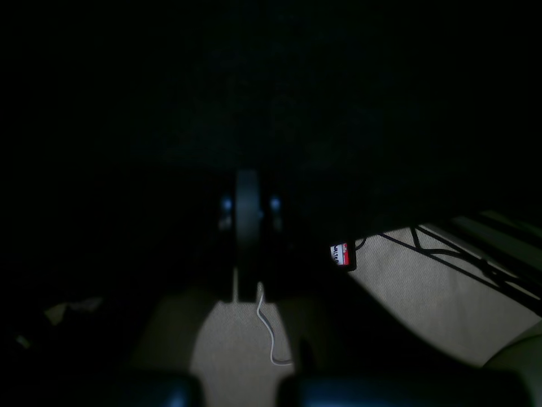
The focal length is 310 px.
Work out whether the spot at (x=375, y=189) or the spot at (x=218, y=52) is the more distant one. spot at (x=375, y=189)
Find the depth of the spot at (x=402, y=215). [inches] Number only. 5.6
Does the spot at (x=361, y=228) appear deeper in the image than the spot at (x=330, y=68)? yes
What's the range from the camera to the spot at (x=245, y=39) (inches)? Number only. 4.3
Determine the distance from the spot at (x=291, y=146) to the spot at (x=402, y=215). [inches] Number only. 2.4
What is the depth value of the spot at (x=291, y=146) (inches)? Number only. 4.9
